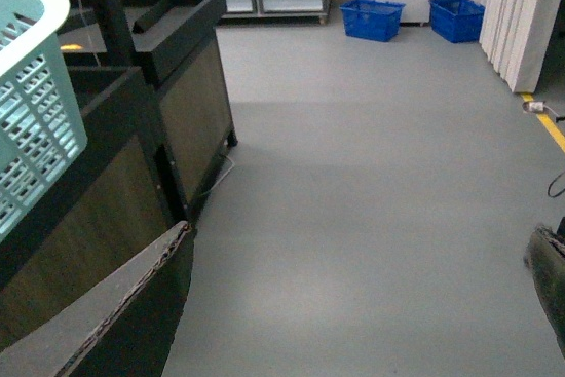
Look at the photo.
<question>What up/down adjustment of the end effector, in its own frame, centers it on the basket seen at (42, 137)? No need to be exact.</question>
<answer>down by 0.10 m</answer>
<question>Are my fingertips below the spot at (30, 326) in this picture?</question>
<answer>no</answer>
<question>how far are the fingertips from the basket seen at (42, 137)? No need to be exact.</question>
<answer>0.37 m</answer>
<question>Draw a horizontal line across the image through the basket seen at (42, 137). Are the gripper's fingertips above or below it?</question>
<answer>below</answer>
